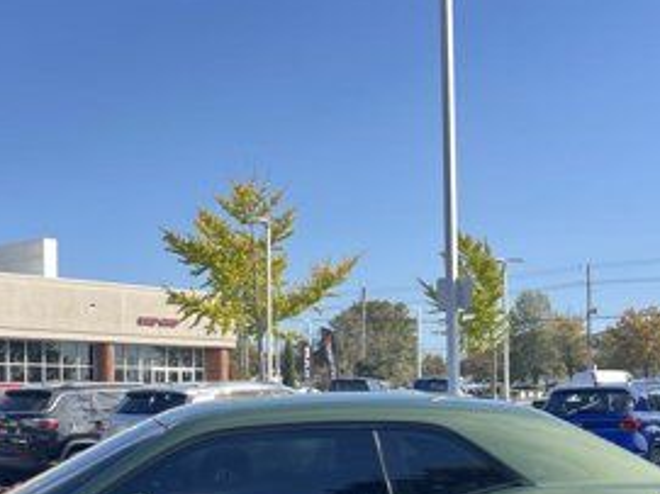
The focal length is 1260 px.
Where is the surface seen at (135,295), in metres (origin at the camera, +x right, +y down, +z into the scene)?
(-8.35, 2.08, 53.75)

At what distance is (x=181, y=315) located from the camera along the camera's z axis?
5046 cm

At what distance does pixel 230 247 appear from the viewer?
4416 cm

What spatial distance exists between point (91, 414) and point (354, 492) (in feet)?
41.7

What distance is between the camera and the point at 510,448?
4.73 m

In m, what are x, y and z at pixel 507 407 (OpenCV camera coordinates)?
(0.71, 0.65, 5.07)

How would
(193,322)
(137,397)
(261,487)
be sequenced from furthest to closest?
(193,322) → (137,397) → (261,487)

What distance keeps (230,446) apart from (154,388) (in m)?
12.8

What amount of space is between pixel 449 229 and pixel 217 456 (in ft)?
52.1

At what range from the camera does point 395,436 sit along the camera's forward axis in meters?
4.67

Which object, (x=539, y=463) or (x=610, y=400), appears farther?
(x=610, y=400)

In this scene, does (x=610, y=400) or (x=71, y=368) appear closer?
(x=610, y=400)

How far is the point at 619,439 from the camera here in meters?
18.6

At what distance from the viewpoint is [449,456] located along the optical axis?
4660 millimetres

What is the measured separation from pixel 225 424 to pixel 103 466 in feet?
1.56

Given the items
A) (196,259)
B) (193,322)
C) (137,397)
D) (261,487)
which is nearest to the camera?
(261,487)

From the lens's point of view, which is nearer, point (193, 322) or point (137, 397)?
point (137, 397)

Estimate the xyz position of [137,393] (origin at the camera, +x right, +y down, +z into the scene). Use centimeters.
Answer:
(-266, 202, 1727)

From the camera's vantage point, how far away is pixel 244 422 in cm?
464

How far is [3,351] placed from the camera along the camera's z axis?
49174 millimetres

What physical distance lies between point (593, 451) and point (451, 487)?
2.07 feet

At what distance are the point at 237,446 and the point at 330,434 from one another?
0.35 meters

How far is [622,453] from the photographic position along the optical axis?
16.4 feet
